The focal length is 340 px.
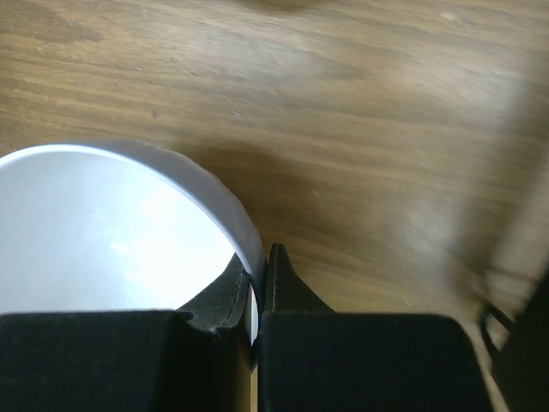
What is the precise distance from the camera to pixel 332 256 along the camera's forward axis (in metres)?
0.18

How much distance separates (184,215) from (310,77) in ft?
0.28

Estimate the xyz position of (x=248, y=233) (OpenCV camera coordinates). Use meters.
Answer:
(-0.010, 0.009, 0.116)

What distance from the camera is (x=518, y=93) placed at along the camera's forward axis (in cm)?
13.5

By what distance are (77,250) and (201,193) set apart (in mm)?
85

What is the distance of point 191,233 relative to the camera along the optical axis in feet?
0.51

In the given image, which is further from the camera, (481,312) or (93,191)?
(481,312)

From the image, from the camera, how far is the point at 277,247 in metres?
0.14

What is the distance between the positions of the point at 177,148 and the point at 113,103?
4.4cm

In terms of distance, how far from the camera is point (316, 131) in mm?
161

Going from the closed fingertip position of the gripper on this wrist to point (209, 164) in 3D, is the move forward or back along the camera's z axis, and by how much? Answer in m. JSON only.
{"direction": "forward", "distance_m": 0.031}

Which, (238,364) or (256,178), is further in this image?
(256,178)

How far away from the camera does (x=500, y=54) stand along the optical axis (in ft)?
0.44

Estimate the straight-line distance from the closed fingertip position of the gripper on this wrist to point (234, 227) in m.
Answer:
0.04

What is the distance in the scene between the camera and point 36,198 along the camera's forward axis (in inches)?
5.17

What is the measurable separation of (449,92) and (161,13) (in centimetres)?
13.9

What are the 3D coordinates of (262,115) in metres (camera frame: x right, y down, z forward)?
(-0.007, -0.045, 0.165)

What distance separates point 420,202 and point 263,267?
8.6 centimetres

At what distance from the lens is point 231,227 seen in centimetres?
10.7

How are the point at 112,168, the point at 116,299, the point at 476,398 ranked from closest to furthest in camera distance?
1. the point at 476,398
2. the point at 112,168
3. the point at 116,299

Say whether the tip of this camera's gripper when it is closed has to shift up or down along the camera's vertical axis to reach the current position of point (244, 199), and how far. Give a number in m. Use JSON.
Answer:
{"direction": "up", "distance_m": 0.024}

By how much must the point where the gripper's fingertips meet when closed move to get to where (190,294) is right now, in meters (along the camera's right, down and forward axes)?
(-0.035, 0.022, 0.012)

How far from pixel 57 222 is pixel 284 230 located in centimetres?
10.5

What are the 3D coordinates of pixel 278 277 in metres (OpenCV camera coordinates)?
(0.000, 0.021, 0.103)

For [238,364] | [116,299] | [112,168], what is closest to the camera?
[238,364]

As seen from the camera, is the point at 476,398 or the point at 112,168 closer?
the point at 476,398

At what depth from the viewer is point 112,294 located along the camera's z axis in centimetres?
16.0
